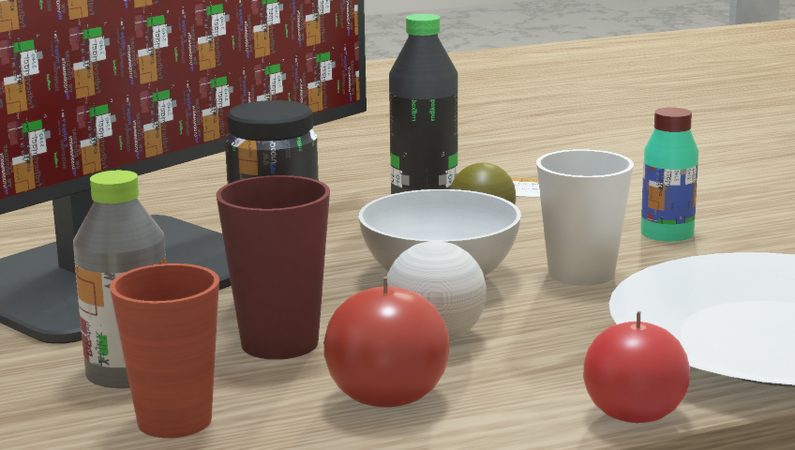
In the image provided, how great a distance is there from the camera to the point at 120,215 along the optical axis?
0.918m

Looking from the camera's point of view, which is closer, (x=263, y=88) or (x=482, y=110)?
(x=263, y=88)

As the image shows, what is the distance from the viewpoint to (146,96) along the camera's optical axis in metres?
1.113

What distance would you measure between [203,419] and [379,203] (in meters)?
0.311

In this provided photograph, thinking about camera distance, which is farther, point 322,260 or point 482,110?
point 482,110

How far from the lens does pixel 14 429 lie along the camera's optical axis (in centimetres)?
89.0

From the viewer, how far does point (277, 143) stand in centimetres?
100.8

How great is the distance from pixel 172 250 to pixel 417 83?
0.861 feet

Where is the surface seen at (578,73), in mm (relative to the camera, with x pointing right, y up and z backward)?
(222, 186, -1769)

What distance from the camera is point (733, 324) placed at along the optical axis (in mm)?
1018

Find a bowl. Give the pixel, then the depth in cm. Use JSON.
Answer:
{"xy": [441, 224], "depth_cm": 116.6}

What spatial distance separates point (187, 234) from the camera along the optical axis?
1197 millimetres

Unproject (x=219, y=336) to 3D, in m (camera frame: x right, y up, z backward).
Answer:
(-0.126, -0.079, -1.022)

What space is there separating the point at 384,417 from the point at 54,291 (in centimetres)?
31.7

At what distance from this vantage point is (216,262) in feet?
3.725

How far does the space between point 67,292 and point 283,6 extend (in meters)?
0.303

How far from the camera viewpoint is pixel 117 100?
3.589ft

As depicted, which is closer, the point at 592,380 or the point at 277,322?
the point at 592,380
